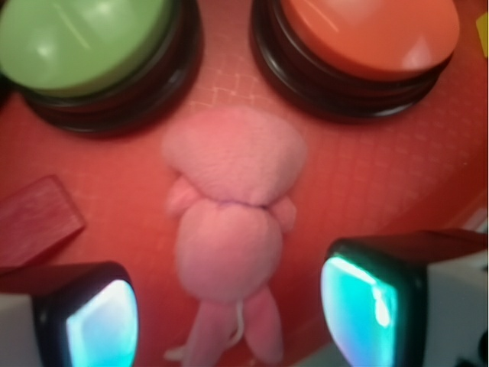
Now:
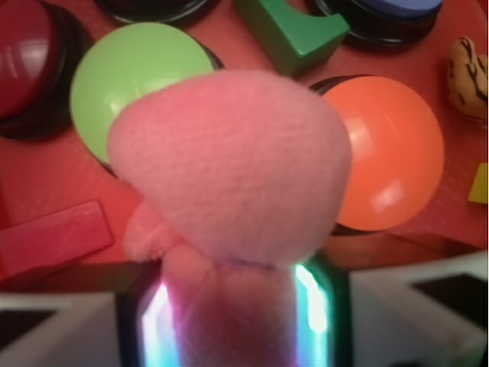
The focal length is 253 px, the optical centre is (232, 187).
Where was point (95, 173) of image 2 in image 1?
[43, 142]
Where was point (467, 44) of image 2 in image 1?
out of view
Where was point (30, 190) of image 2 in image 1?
out of view
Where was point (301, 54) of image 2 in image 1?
out of view
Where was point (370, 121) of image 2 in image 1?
out of view
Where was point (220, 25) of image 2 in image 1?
out of view
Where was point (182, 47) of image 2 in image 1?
out of view
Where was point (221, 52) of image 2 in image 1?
out of view
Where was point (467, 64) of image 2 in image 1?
out of view
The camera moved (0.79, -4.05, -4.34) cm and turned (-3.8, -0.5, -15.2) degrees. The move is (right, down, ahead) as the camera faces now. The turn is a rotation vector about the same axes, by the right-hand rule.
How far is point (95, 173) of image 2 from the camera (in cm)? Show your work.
Match in image 1: (43, 142)
Lens distortion: too large to triangulate
Depth ≈ 14.9 cm
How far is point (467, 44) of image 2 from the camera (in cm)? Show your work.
Match in image 1: out of view, so can't triangulate
Depth ≈ 12.1 cm
